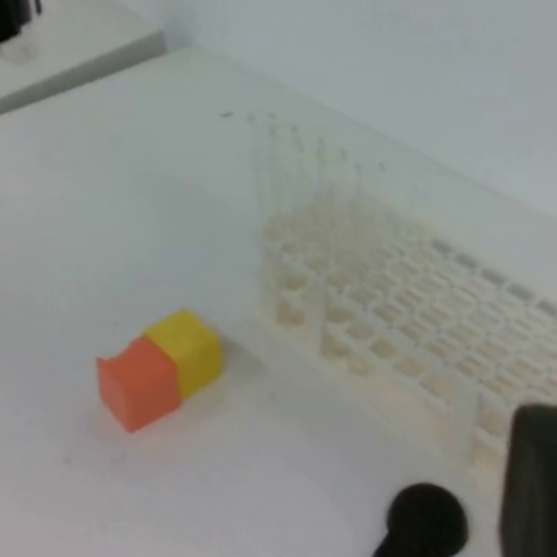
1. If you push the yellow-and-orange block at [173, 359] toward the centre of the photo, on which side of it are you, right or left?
left
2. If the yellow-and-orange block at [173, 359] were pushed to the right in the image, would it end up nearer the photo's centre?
yes
